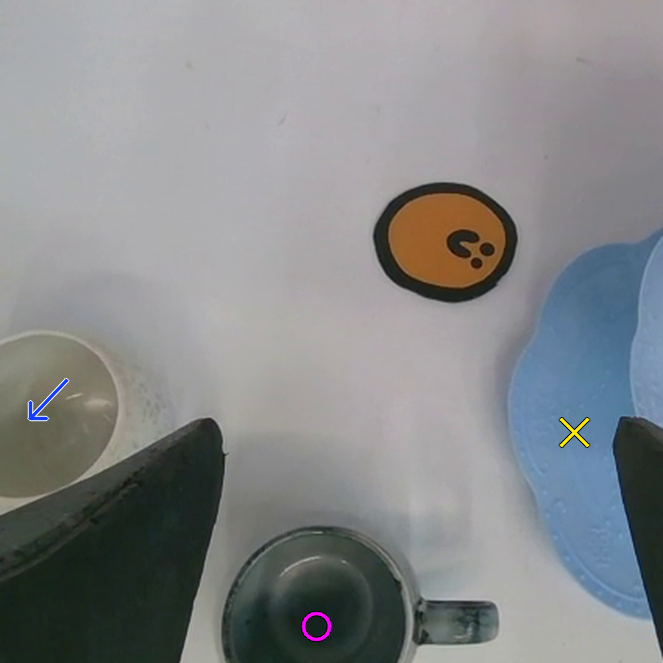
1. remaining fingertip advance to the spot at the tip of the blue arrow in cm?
About 11.2 cm.
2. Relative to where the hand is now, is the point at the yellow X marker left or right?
Right.
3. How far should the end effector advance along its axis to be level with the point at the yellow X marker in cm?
About 13.2 cm.
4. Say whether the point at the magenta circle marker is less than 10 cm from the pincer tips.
No.
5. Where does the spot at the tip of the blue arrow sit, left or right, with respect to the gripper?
Left.
